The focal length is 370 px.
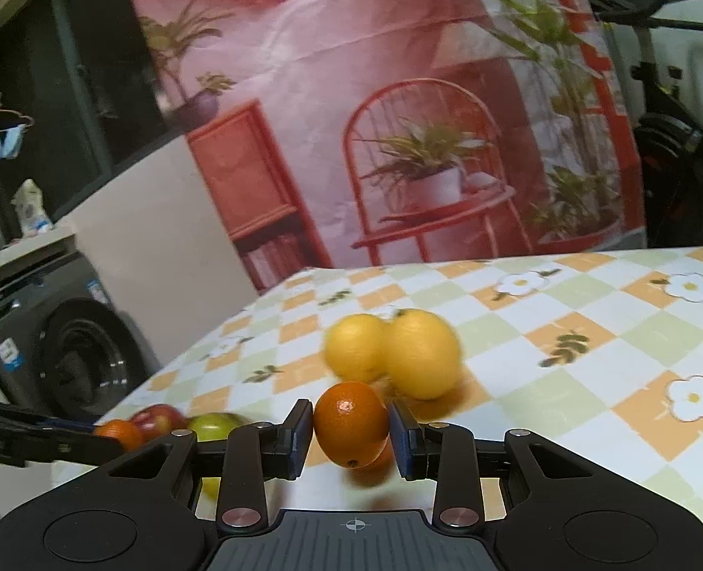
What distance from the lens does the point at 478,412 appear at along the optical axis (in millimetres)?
214

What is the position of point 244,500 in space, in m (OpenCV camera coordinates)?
(-0.020, 0.039, 0.058)

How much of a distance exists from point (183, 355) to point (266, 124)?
56.3 cm

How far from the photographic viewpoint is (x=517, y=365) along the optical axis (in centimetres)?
24.0

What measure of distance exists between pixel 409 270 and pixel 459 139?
51.6cm

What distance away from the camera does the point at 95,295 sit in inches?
43.40

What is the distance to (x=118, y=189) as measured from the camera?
1.096 meters

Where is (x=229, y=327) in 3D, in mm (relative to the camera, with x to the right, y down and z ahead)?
(-194, 64, 566)

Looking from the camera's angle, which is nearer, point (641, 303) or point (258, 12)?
point (641, 303)

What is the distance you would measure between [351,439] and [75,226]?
146.4 cm

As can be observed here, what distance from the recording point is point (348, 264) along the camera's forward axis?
921 mm

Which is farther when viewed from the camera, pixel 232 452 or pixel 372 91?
pixel 372 91

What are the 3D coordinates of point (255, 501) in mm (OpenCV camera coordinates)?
(-18, 40, 59)

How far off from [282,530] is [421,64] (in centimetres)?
95.0

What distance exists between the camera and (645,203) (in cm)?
93.1

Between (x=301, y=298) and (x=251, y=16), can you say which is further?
(x=251, y=16)

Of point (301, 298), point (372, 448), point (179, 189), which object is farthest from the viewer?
point (179, 189)

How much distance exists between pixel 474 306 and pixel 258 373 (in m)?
0.233

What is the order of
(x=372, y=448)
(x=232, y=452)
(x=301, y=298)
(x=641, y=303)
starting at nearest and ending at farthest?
(x=232, y=452) → (x=372, y=448) → (x=641, y=303) → (x=301, y=298)

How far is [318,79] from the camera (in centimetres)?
78.0

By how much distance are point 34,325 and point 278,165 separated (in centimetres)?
82.3

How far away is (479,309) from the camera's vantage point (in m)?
0.335

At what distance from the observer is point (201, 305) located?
4.050ft
